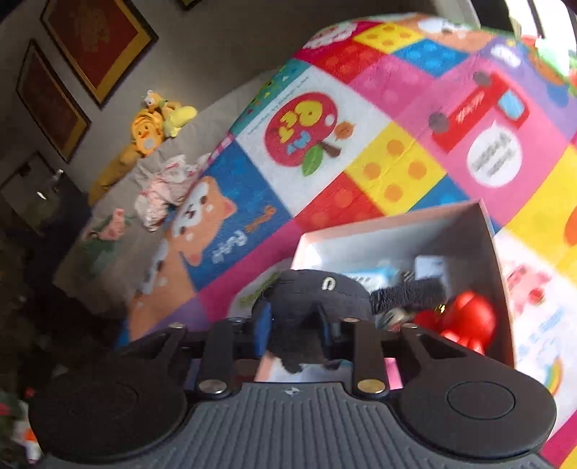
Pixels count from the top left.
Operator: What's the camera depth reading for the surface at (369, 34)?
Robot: Depth: 14.2 in.
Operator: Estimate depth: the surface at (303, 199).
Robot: It's 14.6 in away.
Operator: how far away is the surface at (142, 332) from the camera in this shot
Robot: It's about 16.5 in away.
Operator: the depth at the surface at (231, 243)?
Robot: Depth: 15.8 in.
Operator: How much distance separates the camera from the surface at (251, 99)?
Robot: 37.5 in.
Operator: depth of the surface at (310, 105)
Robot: 14.9 in or so.
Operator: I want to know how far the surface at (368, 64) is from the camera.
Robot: Roughly 13.3 in.
